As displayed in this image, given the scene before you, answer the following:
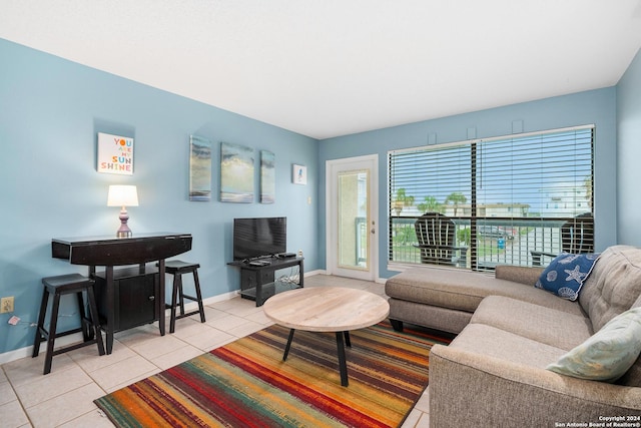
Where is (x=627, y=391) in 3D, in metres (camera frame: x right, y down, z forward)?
(0.90, 0.52, 0.88)

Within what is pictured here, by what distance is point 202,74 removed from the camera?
109 inches

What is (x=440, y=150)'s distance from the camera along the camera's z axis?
4.03 metres

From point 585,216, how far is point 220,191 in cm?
402

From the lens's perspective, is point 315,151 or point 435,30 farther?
point 315,151

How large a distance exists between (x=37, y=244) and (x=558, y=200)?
489 cm

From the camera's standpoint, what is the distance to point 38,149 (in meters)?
2.33

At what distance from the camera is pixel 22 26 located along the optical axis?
203 centimetres

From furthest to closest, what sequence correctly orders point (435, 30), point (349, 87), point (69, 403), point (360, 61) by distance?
point (349, 87) → point (360, 61) → point (435, 30) → point (69, 403)

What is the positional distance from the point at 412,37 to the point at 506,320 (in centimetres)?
201

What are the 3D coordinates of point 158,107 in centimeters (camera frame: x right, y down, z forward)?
(-166, -109, 307)

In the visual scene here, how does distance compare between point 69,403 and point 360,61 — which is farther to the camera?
point 360,61

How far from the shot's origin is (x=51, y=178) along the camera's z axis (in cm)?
239

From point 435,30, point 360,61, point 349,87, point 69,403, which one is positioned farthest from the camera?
point 349,87

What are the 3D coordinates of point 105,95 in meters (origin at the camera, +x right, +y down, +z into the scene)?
(-1.93, -1.06, 2.69)

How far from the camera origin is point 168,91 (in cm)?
315

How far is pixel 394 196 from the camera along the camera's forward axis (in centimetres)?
445

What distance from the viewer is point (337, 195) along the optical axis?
5059 millimetres

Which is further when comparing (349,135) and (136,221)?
(349,135)

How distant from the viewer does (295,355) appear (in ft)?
7.42

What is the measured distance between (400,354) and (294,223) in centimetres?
281

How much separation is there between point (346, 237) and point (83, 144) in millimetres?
3597

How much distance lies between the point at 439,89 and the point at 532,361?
8.65 feet
